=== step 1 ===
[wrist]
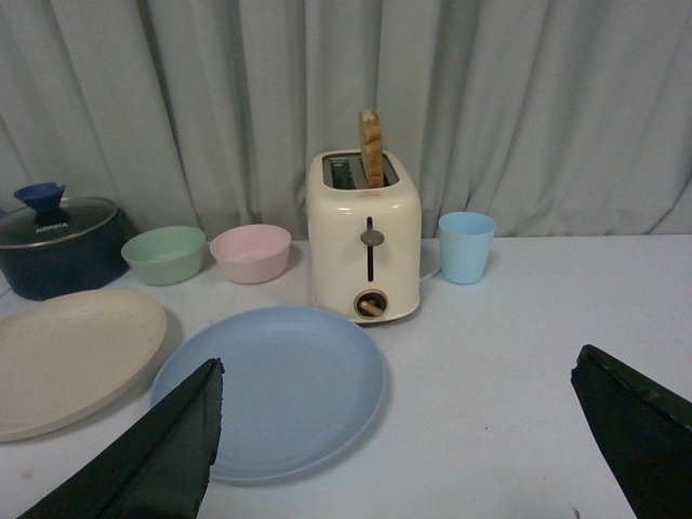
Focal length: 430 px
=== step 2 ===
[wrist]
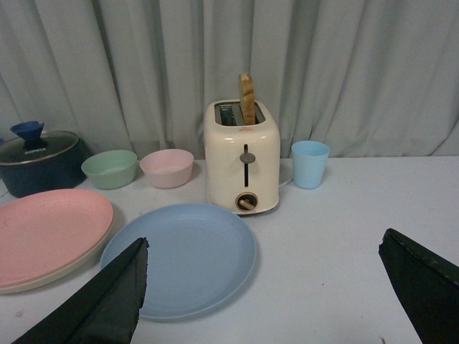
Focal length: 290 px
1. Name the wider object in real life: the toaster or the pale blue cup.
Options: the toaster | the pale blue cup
the toaster
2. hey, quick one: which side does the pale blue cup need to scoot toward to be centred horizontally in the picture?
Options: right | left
left
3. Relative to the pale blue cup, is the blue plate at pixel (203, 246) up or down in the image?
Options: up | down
down
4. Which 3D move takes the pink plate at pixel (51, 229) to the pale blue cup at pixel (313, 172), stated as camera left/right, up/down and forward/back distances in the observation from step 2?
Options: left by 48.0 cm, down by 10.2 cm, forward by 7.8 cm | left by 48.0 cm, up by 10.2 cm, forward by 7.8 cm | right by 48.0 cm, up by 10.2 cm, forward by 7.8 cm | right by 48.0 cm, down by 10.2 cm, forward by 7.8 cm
right by 48.0 cm, up by 10.2 cm, forward by 7.8 cm
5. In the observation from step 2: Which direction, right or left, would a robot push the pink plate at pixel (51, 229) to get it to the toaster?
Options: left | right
right
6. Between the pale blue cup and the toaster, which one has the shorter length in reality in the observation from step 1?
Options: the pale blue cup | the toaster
the pale blue cup
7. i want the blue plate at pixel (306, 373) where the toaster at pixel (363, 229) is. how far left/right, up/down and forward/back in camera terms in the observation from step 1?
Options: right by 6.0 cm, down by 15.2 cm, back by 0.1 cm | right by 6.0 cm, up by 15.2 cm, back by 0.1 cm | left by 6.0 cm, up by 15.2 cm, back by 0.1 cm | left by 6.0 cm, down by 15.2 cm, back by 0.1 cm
right by 6.0 cm, up by 15.2 cm, back by 0.1 cm
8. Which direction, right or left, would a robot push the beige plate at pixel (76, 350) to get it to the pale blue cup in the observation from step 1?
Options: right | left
right
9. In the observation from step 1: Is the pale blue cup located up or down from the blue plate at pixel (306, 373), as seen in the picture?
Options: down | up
up
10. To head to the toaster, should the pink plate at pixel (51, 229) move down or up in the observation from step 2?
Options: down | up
up
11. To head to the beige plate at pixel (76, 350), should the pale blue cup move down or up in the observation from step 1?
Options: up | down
down
